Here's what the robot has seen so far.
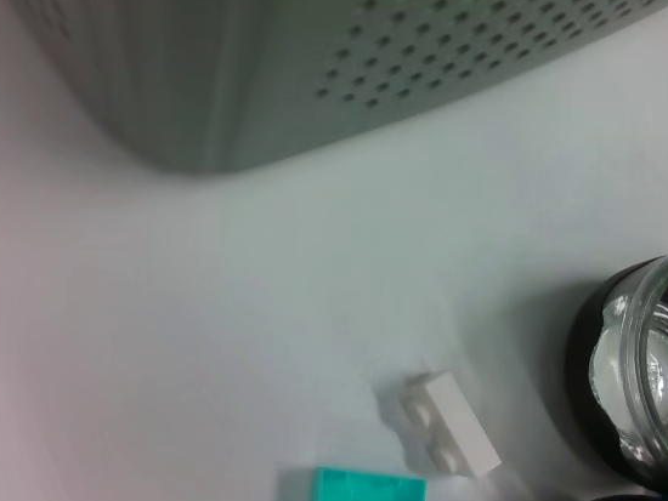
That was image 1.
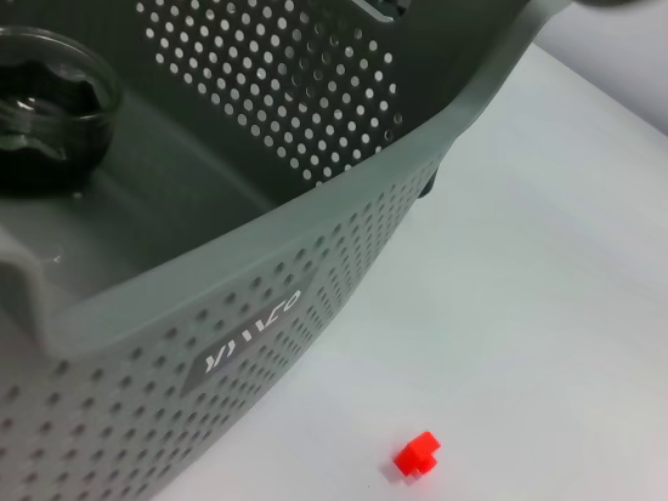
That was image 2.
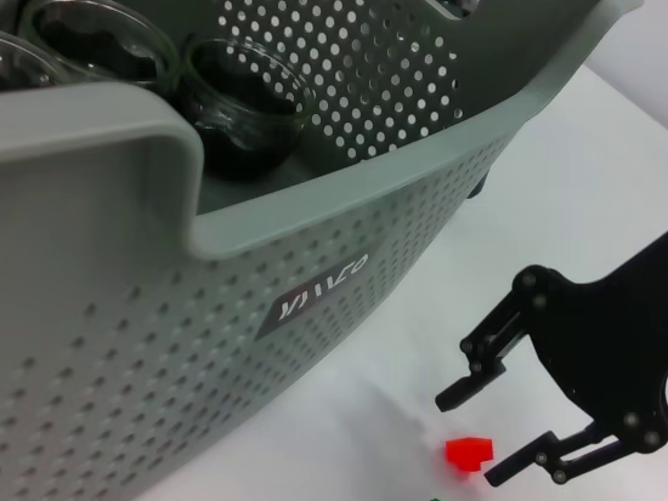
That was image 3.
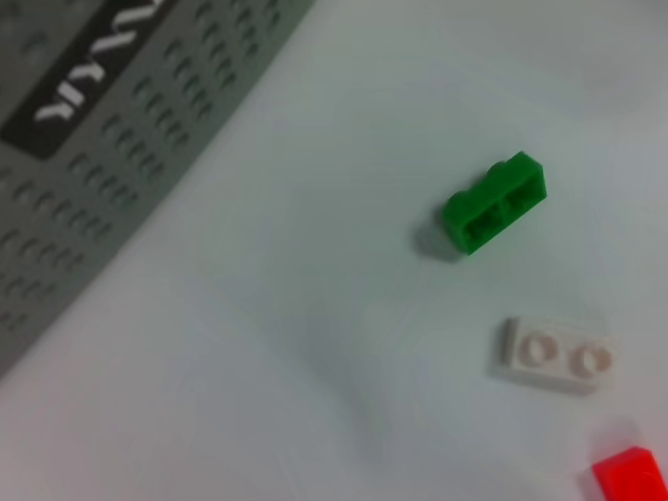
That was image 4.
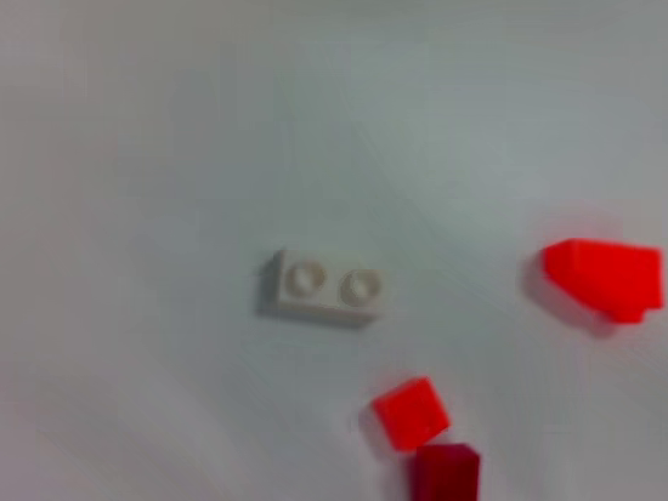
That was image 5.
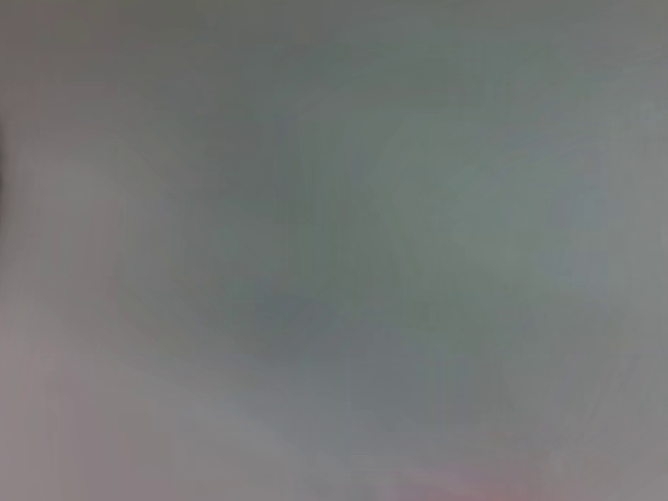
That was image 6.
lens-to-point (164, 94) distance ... 9 inches
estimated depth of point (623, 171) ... 9 inches
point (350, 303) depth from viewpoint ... 9 inches
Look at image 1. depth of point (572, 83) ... 11 inches
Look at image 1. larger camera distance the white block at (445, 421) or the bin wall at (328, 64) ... the white block
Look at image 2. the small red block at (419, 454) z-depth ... 13 inches
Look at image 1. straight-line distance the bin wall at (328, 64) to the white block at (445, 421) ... 4 inches
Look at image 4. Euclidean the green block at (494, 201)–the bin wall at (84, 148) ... 5 inches
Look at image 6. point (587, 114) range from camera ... 9 inches
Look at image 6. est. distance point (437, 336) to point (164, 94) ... 5 inches
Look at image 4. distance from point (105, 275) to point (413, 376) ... 4 inches
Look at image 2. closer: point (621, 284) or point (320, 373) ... point (320, 373)
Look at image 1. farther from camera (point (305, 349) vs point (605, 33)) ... point (605, 33)
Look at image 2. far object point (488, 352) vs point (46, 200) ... point (488, 352)
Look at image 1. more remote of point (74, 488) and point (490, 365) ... point (490, 365)
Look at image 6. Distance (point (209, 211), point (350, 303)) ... 2 inches
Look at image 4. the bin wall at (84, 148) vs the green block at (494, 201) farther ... the green block
